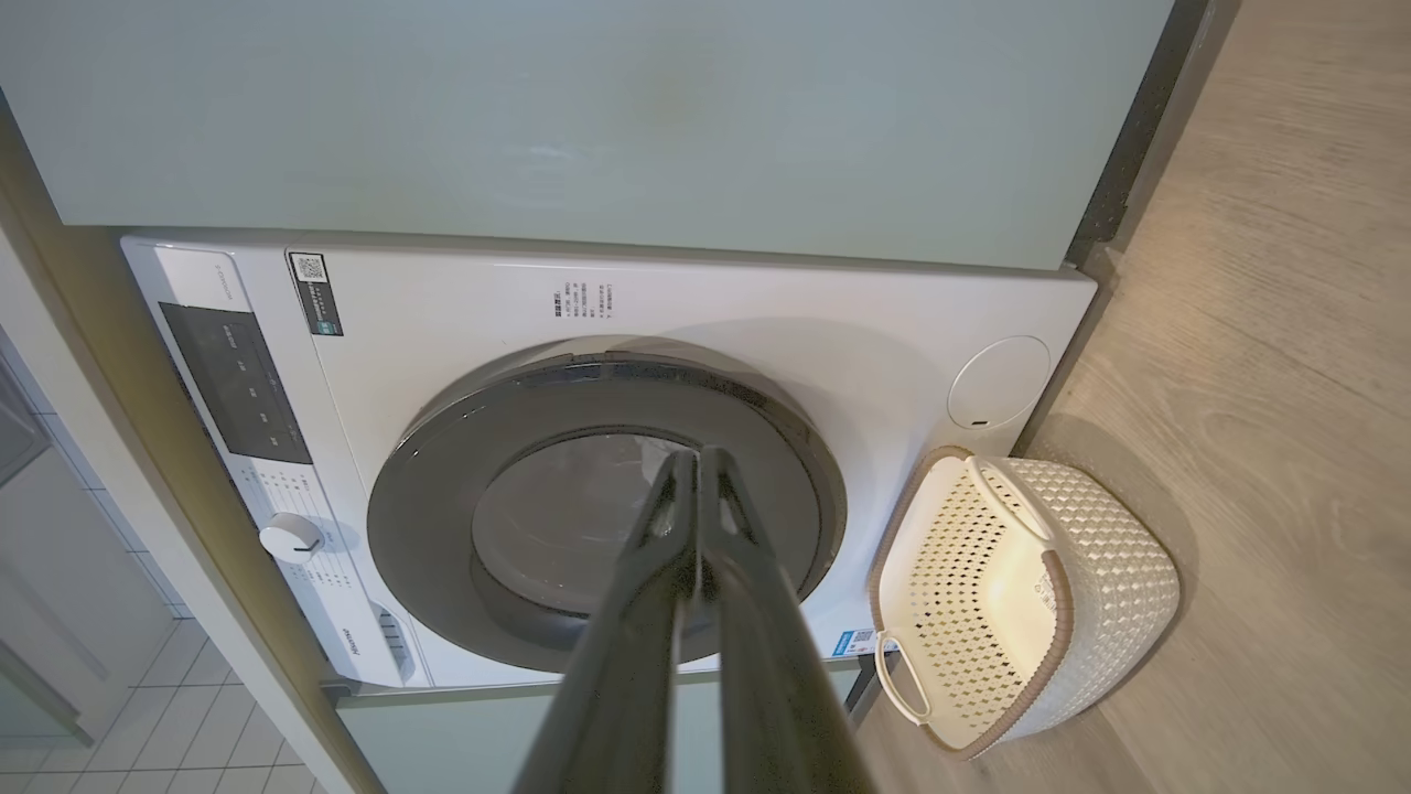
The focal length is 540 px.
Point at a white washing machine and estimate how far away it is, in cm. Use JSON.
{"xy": [453, 389], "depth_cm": 44.4}
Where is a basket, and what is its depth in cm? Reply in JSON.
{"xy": [1026, 586], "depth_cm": 59.5}
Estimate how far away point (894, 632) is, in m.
0.629
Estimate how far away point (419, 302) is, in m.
0.395
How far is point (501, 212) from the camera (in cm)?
36.9
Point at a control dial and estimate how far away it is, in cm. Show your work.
Pixel: (291, 538)
Opposite edges: (272, 518), (310, 557)
Size in the image = √((310 − 272)² + (557 − 518)²) = 54 px
Actual size ≈ 5.6 cm
Distance from the camera = focal length × actual size / size in the image = 540 × 5.6 / 54 = 56.0 cm
